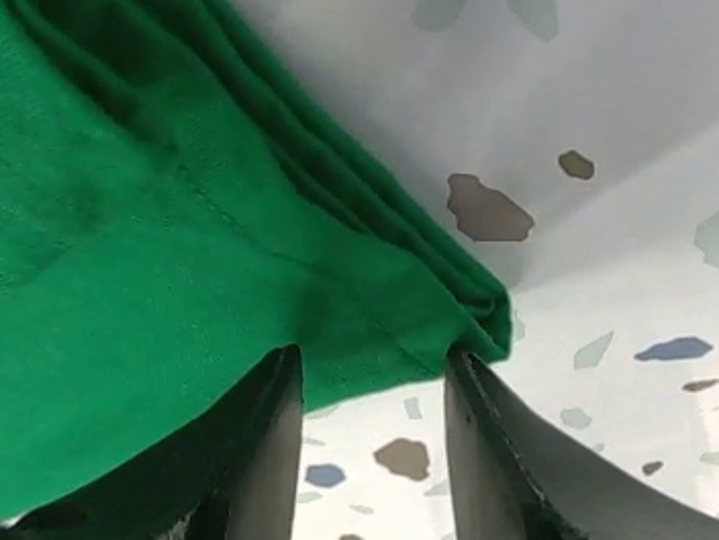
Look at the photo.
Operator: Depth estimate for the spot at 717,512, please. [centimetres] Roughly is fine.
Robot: 24 centimetres.
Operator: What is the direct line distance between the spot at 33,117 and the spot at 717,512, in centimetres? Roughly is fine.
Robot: 23 centimetres.
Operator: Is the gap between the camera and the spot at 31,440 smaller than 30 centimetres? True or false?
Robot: True.
